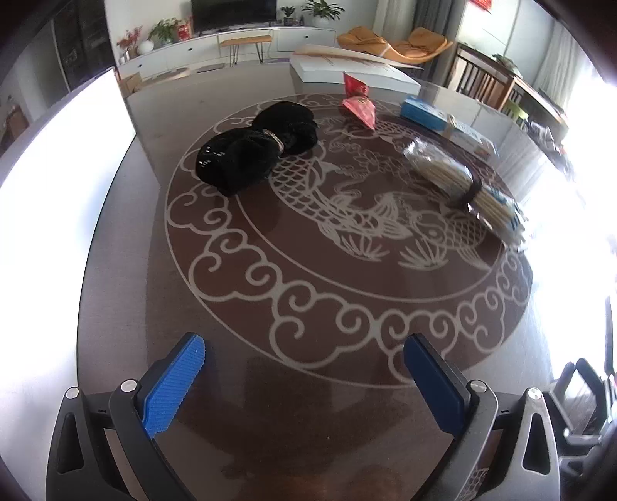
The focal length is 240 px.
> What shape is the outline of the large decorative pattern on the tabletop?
The decorative pattern has a round outline.
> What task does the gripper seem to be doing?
The open gripper seems to be getting ready to pick up or tidy items on the table, though the exact task isn't clear.
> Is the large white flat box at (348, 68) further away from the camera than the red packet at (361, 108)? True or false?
true
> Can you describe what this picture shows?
An open two-fingered gripper with blue pads faces a dark, shiny table with a fish design, on which lie a black cloth-like bundle, a red packet, a clear plastic package and some boxes, with a living room behind.
